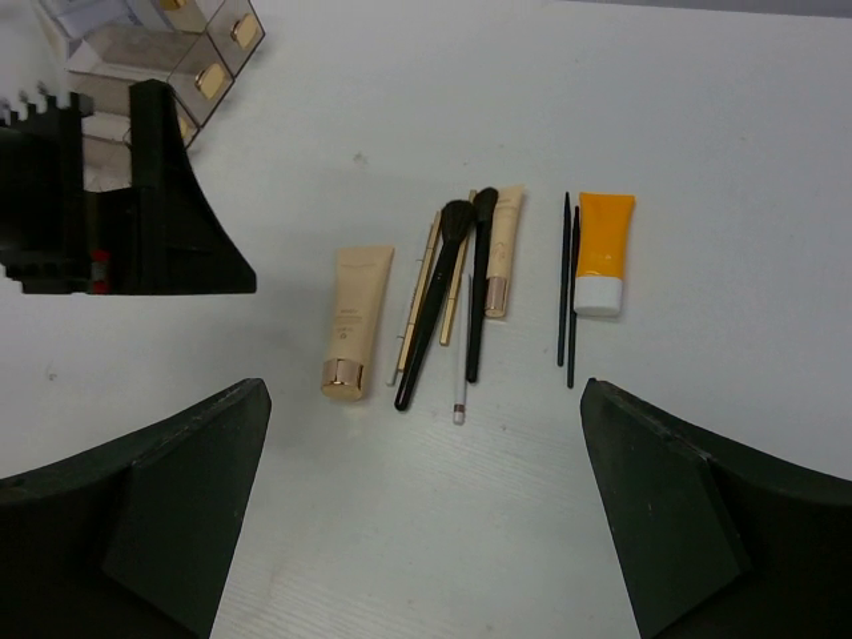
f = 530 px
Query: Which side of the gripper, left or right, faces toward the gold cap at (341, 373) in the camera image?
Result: left
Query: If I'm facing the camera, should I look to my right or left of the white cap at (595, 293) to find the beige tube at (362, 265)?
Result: right
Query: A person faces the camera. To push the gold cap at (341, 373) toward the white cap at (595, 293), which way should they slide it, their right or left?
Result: left
